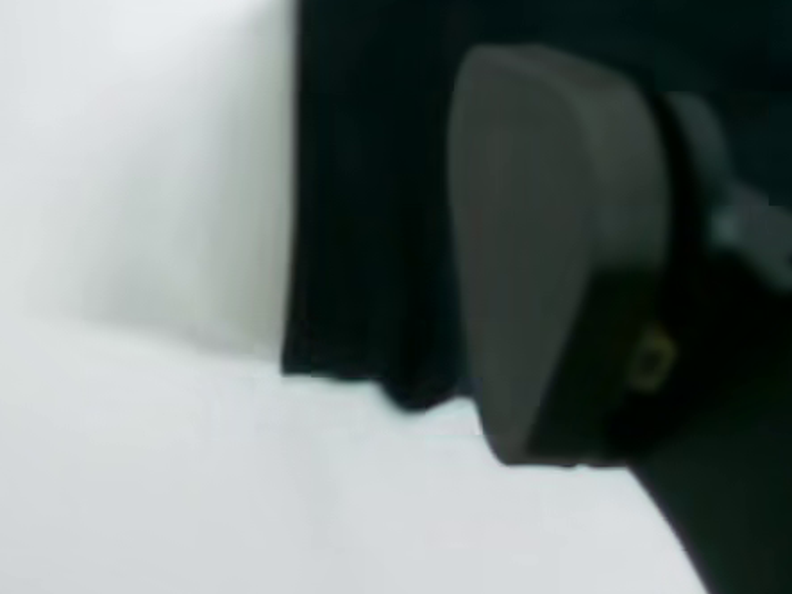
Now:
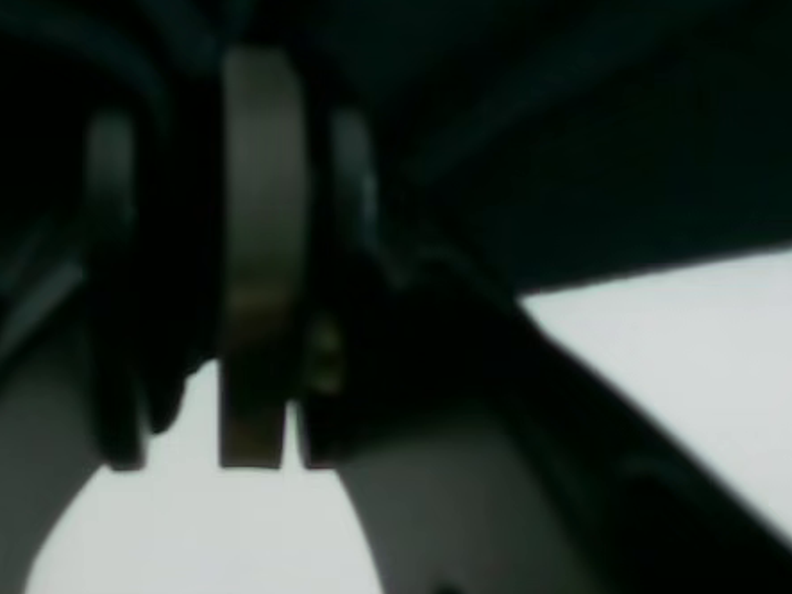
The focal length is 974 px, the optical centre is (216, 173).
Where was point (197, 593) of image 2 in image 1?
out of view
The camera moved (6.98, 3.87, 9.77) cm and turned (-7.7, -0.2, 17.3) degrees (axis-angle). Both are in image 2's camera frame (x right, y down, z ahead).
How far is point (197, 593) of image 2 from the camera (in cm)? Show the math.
Match in image 1: out of view, so can't triangulate
Depth by eye ≈ 13.8 cm
